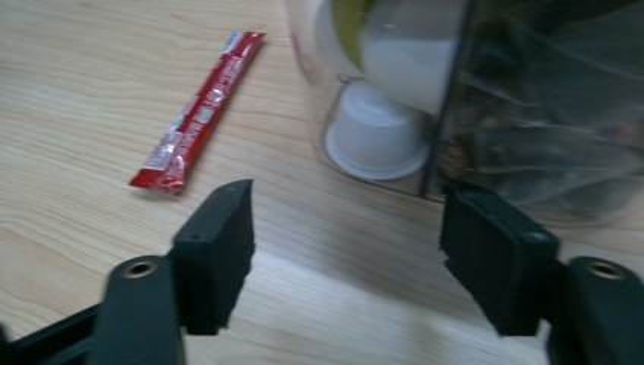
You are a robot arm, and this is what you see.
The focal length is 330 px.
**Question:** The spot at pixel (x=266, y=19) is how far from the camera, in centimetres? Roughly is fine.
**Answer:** 27 cm

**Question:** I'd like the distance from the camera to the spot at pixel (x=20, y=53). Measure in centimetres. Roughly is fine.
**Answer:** 28 cm

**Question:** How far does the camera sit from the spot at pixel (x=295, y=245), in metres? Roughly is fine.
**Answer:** 0.15 m

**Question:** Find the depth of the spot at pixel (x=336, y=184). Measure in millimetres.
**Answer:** 163 mm

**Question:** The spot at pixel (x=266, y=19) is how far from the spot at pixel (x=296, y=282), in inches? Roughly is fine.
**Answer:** 9 in

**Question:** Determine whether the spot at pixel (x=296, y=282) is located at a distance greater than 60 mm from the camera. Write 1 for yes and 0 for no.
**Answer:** 1

